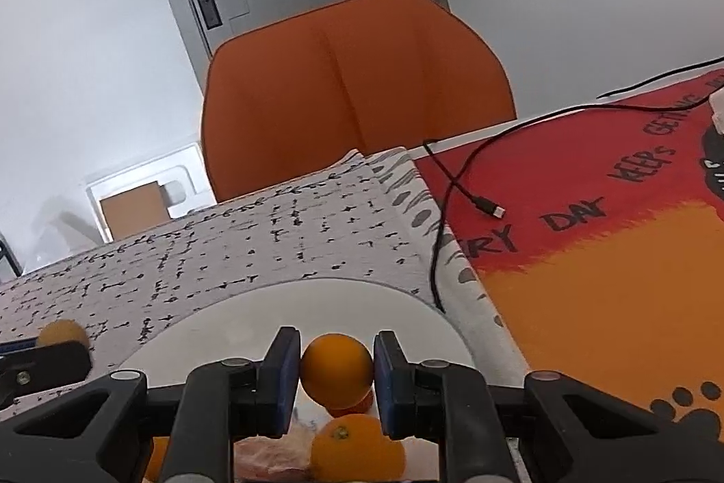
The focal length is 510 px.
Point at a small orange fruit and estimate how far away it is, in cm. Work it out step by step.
Position in the image: (334, 366)
Edge pixels: (336, 333), (336, 409)
Apparent span = 409 - 333 = 76 px
Actual span ≈ 1.9 cm
Distance = focal length × actual span / apparent span = 510 × 1.9 / 76 = 12.8 cm
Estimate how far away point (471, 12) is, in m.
1.459
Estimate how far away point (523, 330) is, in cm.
26.7
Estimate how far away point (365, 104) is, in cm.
79.8
